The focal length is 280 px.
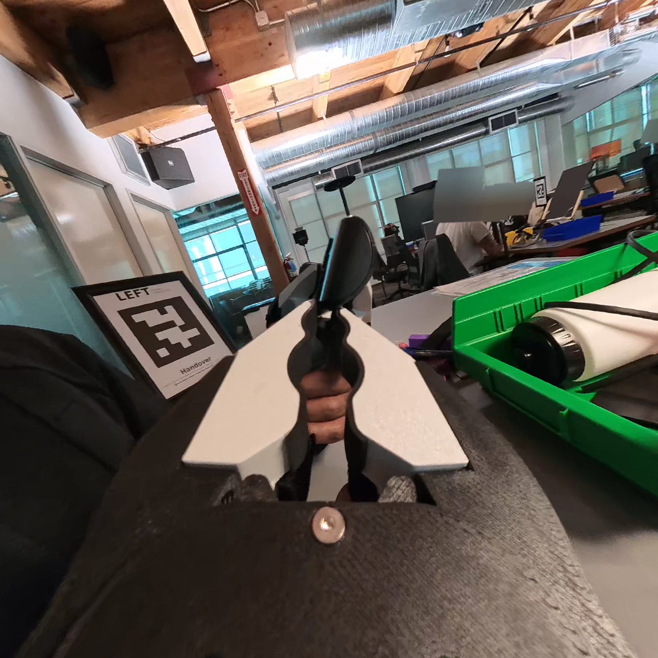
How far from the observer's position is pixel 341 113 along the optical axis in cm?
451.0

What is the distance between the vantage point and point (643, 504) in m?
0.160

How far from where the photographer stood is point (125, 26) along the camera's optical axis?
7.978ft

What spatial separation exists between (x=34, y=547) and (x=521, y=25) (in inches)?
241.17

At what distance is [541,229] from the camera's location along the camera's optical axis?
252.4cm

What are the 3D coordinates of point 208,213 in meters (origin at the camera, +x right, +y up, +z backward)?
(-2.024, 1.938, -4.771)

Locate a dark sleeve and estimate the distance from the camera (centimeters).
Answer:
(46, 431), 23.6 centimeters

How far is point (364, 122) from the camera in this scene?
13.920ft

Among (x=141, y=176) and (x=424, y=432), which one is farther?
(x=141, y=176)

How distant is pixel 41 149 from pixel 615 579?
3361 millimetres

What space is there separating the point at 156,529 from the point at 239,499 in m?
0.015

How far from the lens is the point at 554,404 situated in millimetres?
187

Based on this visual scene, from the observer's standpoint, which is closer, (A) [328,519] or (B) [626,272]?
(A) [328,519]

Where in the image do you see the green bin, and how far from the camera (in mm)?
[502,366], 244 mm

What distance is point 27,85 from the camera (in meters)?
2.175

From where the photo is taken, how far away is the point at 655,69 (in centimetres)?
443.3

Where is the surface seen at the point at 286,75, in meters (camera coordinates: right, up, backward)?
(-0.422, 2.522, -2.834)

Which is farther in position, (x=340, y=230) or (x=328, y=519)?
(x=340, y=230)

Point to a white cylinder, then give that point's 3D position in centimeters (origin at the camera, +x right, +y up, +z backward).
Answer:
(604,322), at (23.6, 0.6, -24.2)

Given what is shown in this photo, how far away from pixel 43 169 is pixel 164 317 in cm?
265.1
